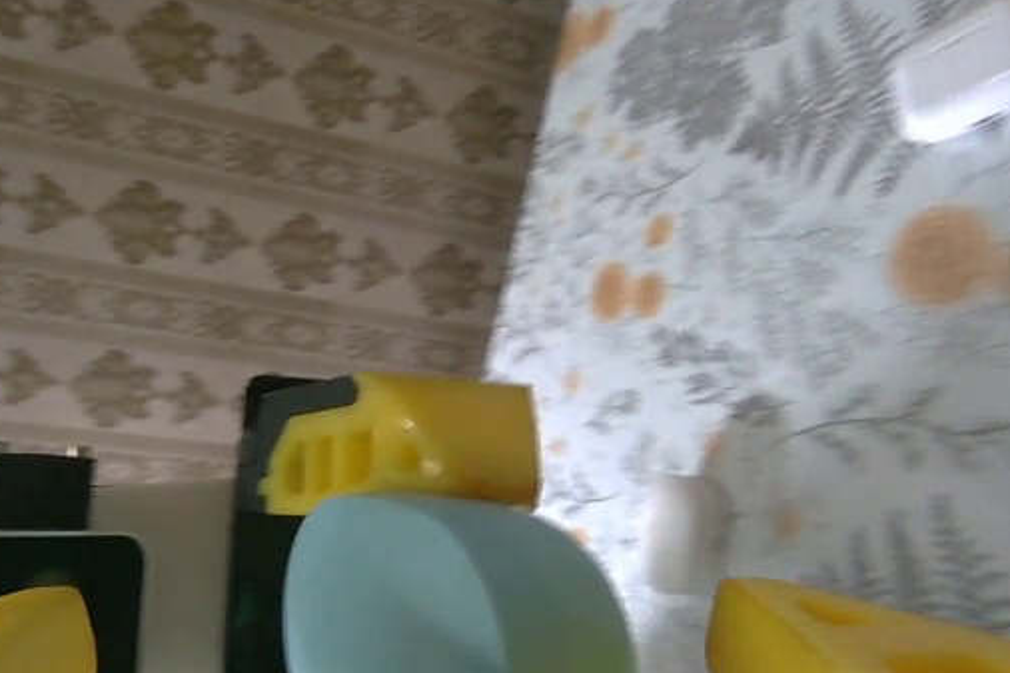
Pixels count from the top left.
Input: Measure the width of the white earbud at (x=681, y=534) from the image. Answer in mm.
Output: Just about 40mm.
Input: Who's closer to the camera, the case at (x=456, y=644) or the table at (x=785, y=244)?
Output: The case, I think.
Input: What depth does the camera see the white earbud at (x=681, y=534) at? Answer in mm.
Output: I'd estimate 390mm.
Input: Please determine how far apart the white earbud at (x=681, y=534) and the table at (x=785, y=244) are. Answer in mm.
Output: Approximately 152mm.
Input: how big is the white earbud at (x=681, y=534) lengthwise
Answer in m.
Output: I'd say 0.06m.
